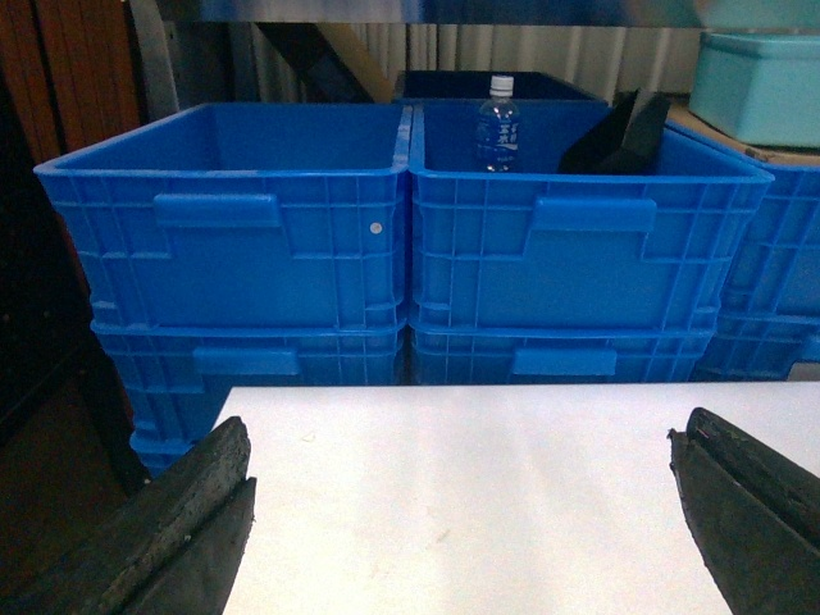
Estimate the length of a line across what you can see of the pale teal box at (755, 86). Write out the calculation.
True size ≈ 10.7 cm
Opposite edges: (754, 142), (756, 34)
Size in the image = √((756 - 754)² + (142 - 34)²) = 108 px
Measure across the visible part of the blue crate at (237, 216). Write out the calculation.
True size ≈ 29.7 cm
Opposite edges: (61, 214), (403, 218)
Size in the image = √((403 - 61)² + (218 - 214)²) = 342 px
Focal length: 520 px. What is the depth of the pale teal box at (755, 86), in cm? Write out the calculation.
Depth = focal length × true size / size in the image = 520 × 10.7 / 108 = 51.5 cm
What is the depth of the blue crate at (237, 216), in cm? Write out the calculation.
Depth = focal length × true size / size in the image = 520 × 29.7 / 342 = 45.2 cm
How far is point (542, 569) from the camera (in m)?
0.345
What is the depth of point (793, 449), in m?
0.446
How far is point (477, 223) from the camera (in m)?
0.453
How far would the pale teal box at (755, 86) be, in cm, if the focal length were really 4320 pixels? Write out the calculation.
Depth = focal length × true size / size in the image = 4320 × 10.7 / 108 = 428.0 cm
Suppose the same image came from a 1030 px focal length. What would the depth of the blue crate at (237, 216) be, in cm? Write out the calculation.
Depth = focal length × true size / size in the image = 1030 × 29.7 / 342 = 89.4 cm
